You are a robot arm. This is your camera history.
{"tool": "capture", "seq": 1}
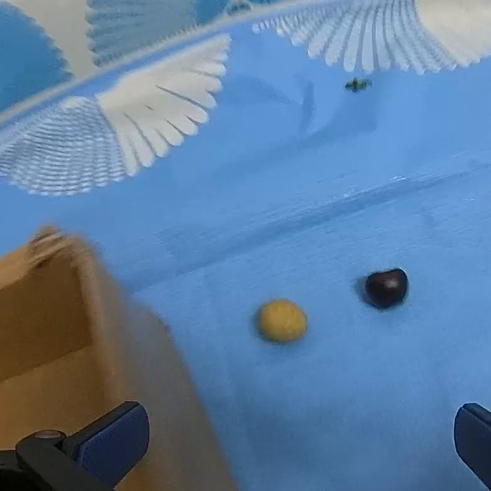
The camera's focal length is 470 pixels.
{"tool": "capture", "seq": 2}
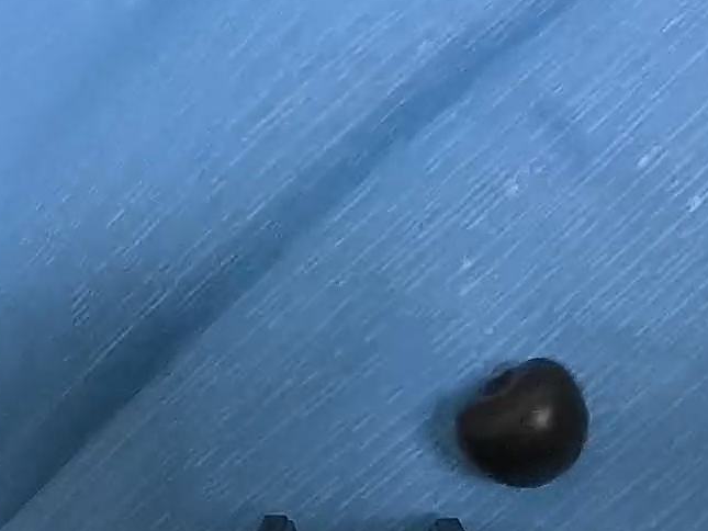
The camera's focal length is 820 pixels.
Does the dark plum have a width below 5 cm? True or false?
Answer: True
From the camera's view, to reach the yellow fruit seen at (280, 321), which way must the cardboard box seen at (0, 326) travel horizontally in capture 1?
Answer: Right
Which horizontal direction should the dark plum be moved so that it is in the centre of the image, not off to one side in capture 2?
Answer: Left
